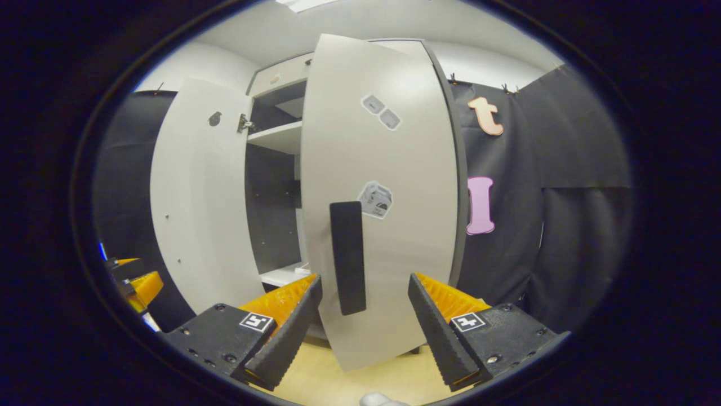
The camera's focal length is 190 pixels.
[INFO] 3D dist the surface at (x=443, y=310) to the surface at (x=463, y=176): 27 cm
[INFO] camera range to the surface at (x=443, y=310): 8 cm
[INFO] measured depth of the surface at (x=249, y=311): 8 cm
